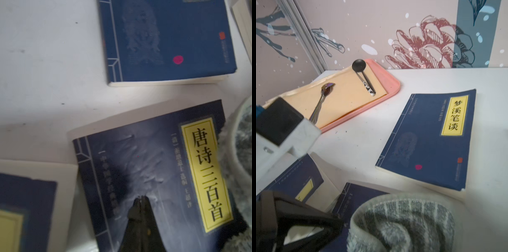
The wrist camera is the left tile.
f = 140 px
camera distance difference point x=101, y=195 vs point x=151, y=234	1.6 inches
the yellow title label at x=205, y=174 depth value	4.6 inches
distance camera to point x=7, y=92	4.1 inches
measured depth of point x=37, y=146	4.2 inches
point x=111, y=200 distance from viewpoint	4.2 inches
